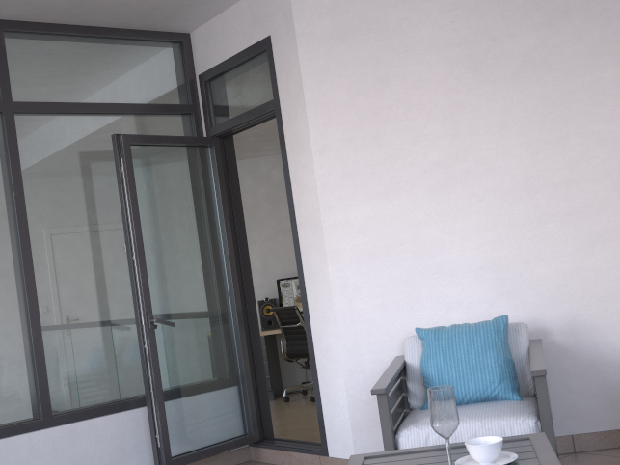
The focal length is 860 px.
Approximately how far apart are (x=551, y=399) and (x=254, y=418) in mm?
1960

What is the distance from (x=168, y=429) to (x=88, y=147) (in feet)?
5.90

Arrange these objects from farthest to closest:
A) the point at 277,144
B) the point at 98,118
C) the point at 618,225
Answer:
the point at 277,144 → the point at 98,118 → the point at 618,225

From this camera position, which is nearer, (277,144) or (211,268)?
(211,268)

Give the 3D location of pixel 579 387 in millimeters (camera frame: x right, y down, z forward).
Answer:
(1462, 842, 4565)

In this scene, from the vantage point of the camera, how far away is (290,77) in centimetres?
497

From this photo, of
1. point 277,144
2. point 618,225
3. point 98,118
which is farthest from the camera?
point 277,144

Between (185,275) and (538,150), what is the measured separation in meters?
2.28

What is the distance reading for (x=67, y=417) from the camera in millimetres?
5078

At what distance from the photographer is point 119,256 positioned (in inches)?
213

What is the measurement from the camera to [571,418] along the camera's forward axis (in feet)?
15.0

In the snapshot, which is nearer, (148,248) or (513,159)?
(513,159)

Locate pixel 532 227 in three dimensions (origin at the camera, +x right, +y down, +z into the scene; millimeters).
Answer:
(1223, -29, 4634)

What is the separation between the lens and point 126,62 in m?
5.61

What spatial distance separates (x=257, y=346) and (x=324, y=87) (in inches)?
74.0

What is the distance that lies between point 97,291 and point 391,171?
1.96 meters

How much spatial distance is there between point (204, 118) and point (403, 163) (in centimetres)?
165

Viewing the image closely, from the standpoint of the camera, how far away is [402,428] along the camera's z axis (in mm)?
3963

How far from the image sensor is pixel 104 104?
545 centimetres

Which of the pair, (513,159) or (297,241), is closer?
(513,159)

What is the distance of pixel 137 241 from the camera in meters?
5.13

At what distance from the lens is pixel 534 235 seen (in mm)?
4632

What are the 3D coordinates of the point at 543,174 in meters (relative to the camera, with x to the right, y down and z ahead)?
(1.28, -0.32, 4.63)
